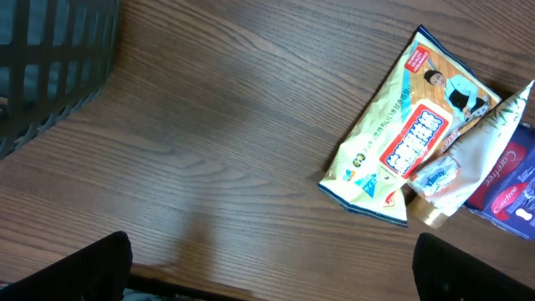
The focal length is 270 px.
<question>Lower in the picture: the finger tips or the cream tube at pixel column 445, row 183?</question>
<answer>The finger tips are lower in the picture.</answer>
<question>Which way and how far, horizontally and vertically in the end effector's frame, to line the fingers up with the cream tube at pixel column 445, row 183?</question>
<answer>It's 22.9 centimetres right and 12.0 centimetres down.</answer>
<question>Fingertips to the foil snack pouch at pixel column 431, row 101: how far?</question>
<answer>32.7 centimetres in a straight line.</answer>
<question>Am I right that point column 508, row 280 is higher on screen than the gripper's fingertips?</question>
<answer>No.</answer>
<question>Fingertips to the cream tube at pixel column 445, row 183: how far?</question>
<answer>34.3 centimetres in a straight line.</answer>
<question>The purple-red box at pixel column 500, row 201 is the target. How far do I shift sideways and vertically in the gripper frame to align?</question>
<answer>It's 30.5 centimetres right and 14.4 centimetres down.</answer>
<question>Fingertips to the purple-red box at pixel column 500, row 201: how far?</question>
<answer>40.3 centimetres in a straight line.</answer>
